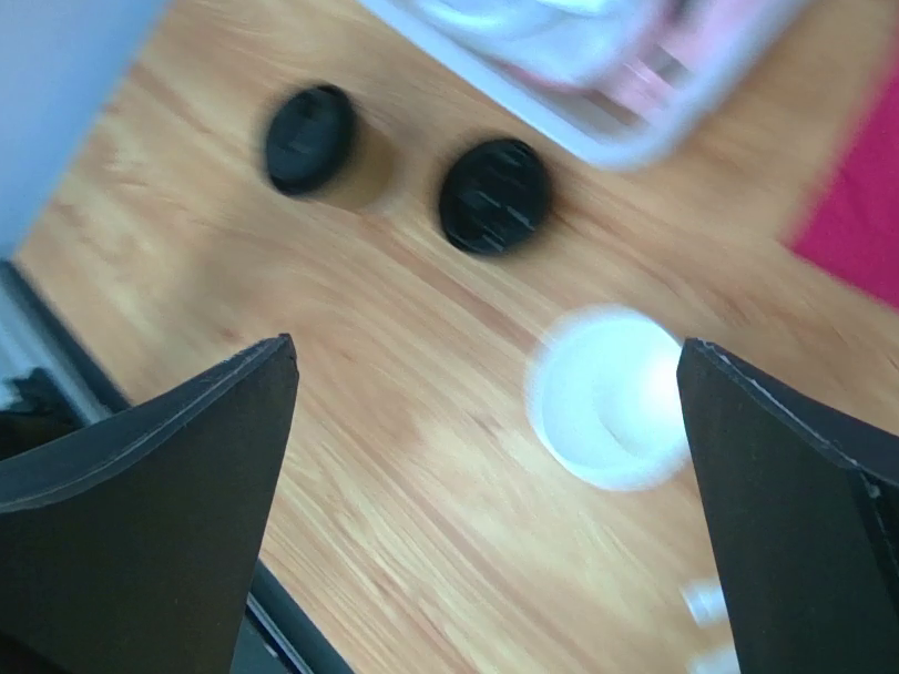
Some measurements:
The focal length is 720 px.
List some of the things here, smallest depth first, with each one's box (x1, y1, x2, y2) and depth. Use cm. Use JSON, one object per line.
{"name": "white bowl", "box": [527, 306, 689, 491], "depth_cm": 37.5}
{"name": "black round lid", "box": [263, 84, 358, 196], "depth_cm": 51.0}
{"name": "black round lid", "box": [438, 139, 552, 256], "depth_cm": 53.0}

